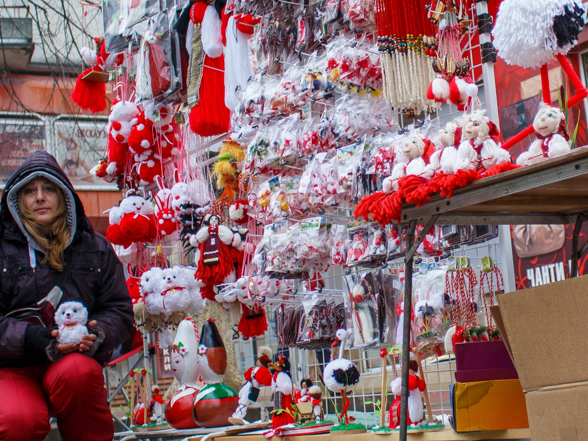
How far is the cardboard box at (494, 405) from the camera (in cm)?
342.8
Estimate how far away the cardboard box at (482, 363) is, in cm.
350.8
